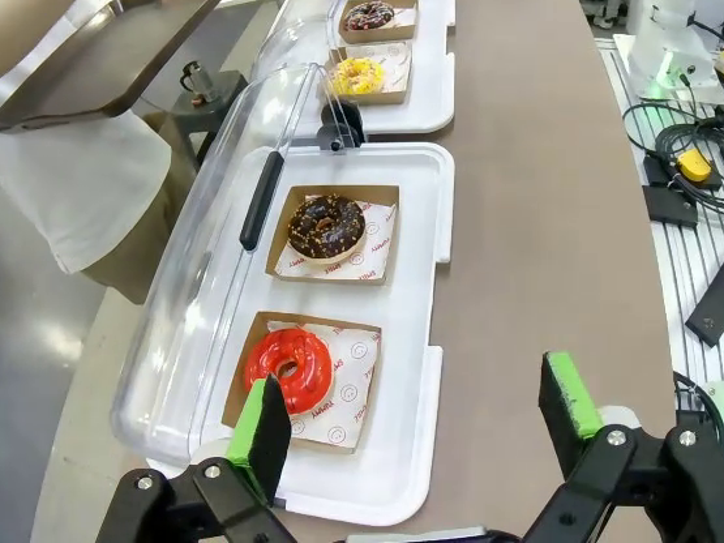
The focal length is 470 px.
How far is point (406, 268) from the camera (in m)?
0.53
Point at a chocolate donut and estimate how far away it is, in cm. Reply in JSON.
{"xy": [328, 223], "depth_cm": 54.9}
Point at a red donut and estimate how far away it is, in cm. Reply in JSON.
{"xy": [287, 347], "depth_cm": 45.8}
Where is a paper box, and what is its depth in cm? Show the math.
Pixel: (368, 265)
Edges: (275, 230), (395, 235)
Size in the image = √((395 − 275)² + (235 − 230)²) = 120 px
Physical size ≈ 14.3 cm
Distance from the camera = focal length × physical size / size in the image = 470 × 14.3 / 120 = 56.0 cm
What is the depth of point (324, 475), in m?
0.40
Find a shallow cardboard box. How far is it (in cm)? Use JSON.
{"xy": [386, 196], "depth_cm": 57.3}
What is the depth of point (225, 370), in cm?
47.1
